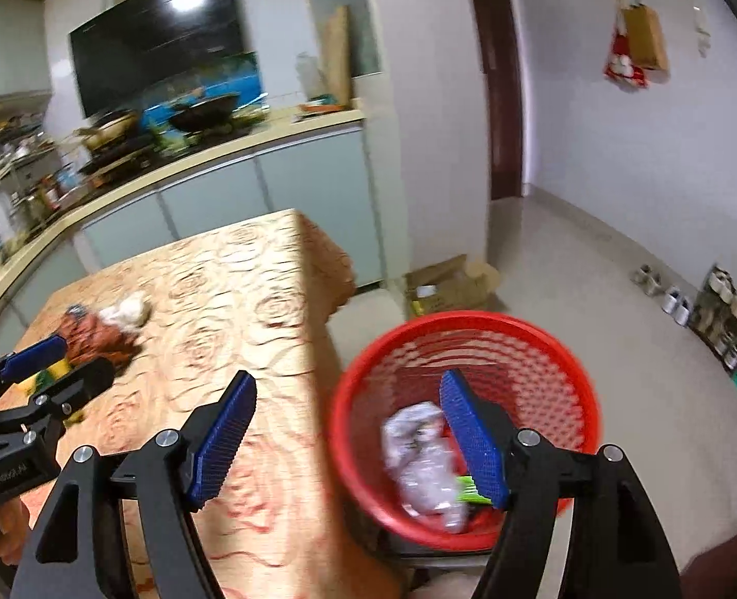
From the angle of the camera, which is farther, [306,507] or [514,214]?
[514,214]

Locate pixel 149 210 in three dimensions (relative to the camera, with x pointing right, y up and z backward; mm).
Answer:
(-749, 307, -875)

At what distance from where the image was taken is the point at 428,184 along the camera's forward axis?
89.5 cm

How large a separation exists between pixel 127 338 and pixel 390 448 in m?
0.31

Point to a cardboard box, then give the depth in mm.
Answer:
(449, 279), 1065 mm

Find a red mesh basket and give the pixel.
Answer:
[455,323]

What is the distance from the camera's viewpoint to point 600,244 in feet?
4.85

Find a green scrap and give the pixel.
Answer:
(470, 488)

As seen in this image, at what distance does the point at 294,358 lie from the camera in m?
0.26

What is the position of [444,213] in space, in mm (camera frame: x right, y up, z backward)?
(246, 274, -972)

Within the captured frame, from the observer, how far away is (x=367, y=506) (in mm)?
163

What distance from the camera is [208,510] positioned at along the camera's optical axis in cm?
15.9

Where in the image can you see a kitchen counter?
(276, 130)

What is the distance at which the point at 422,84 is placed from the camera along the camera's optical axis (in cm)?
70.7

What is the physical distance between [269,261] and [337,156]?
75.6 cm

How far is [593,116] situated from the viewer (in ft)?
4.12

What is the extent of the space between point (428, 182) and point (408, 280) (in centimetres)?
33.7

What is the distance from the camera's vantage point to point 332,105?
0.96 m

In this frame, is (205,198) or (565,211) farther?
(565,211)

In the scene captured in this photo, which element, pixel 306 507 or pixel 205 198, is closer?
pixel 306 507

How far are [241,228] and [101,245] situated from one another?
0.85 metres
